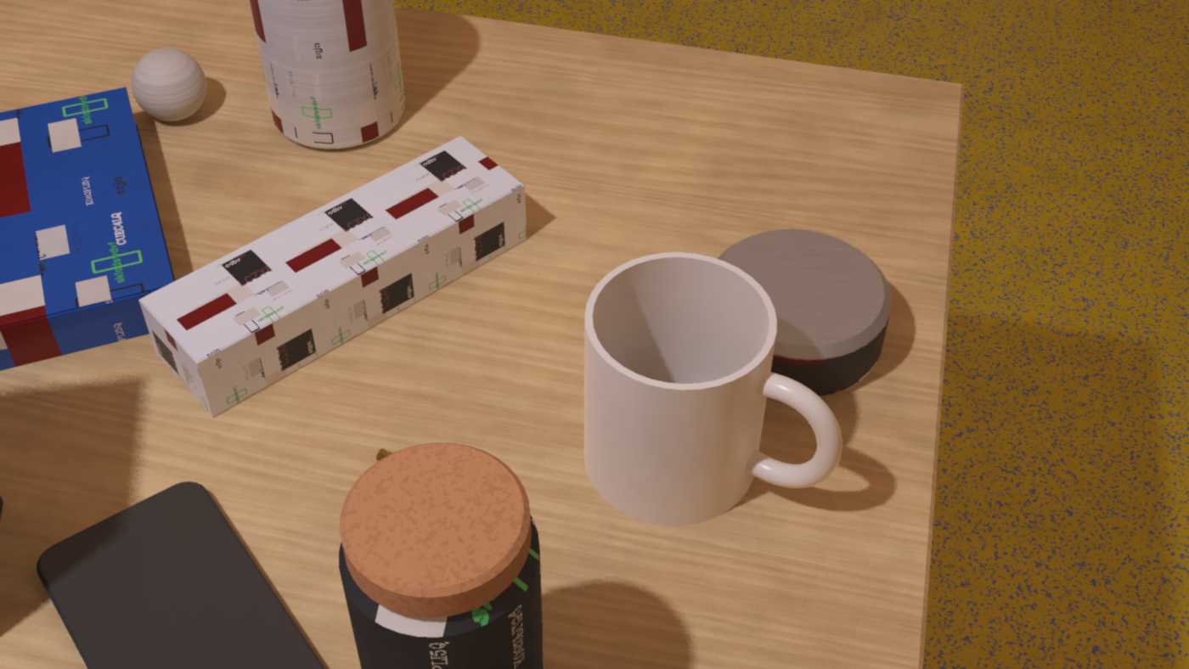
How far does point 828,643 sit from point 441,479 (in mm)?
193

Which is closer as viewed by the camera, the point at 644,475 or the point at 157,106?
the point at 644,475

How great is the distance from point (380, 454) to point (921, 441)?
240 millimetres

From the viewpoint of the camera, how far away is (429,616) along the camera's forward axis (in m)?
0.418

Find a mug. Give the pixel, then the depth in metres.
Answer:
(687, 427), 0.536 metres

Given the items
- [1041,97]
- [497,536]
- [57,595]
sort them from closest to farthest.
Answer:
[497,536], [57,595], [1041,97]

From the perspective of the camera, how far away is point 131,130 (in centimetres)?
72.2

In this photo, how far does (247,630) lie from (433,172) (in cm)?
25.1

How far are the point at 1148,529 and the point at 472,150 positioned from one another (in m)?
0.910

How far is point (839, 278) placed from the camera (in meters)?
0.638

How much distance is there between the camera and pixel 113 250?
659mm

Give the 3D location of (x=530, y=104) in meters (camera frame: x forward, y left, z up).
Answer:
(0.784, 0.037, 0.131)

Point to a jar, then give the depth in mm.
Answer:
[442, 563], 416 mm

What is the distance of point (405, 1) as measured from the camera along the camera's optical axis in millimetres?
1942

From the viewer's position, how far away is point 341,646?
542 mm

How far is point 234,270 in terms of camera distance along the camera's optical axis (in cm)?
63.4

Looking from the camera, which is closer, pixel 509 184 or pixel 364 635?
pixel 364 635

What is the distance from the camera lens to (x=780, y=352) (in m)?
0.609

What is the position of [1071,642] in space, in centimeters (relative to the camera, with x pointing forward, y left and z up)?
(123.9, -42.9, -27.7)
